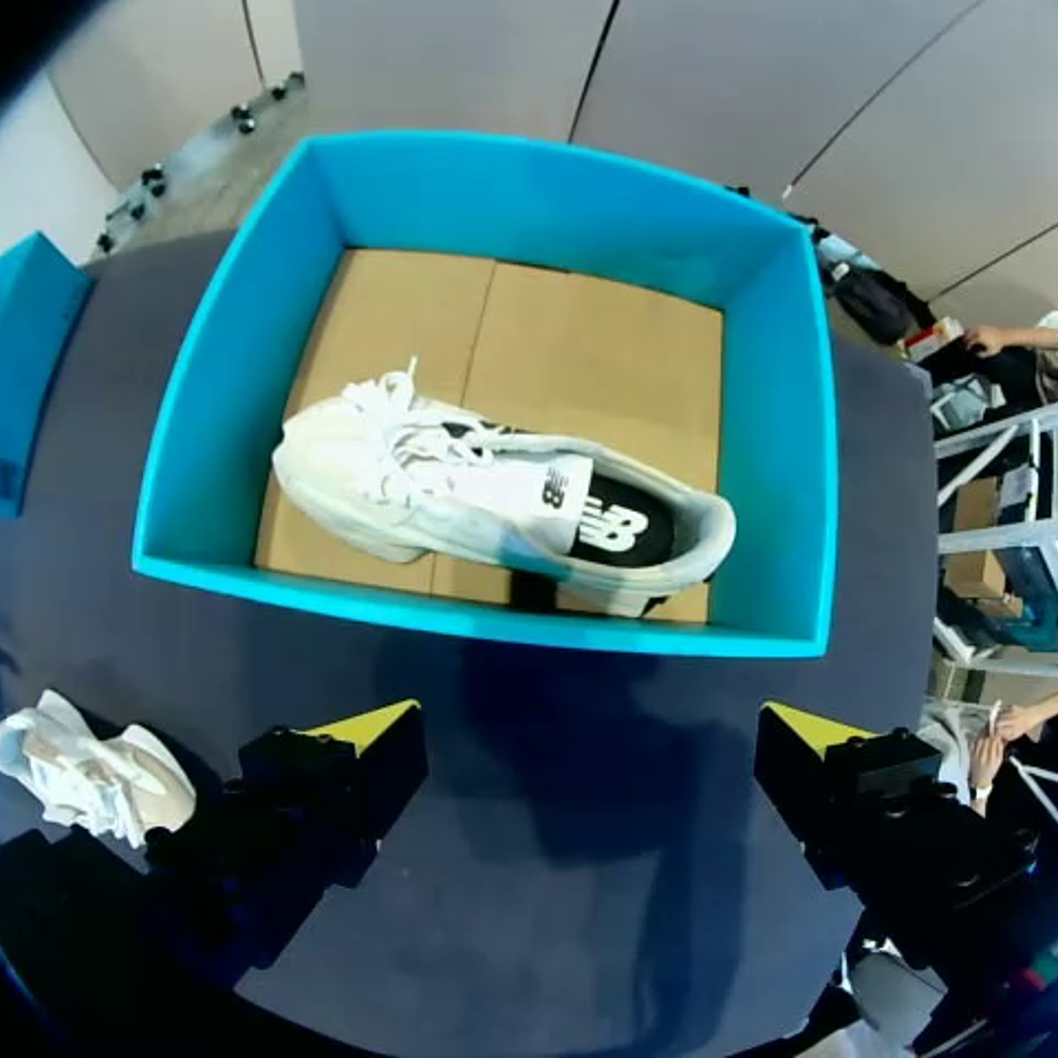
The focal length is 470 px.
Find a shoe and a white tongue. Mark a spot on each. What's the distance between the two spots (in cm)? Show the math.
Shoe: pixel (397, 472), depth ≈ 22.8 cm
White tongue: pixel (534, 490), depth ≈ 23.5 cm
Gap in the image plane ≈ 7.4 cm
Depth gap = 23.5 − 22.8 = 0.7 cm
Total distance = √(gap in the image plane² + depth gap²) = √(7.4² + 0.7²) = 7.4 cm
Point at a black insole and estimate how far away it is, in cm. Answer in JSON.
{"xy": [629, 527], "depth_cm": 29.8}
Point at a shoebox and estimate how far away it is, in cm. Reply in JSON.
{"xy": [613, 230], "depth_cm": 29.8}
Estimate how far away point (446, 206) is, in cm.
27.2
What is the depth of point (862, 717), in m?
0.392
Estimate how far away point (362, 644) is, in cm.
30.0
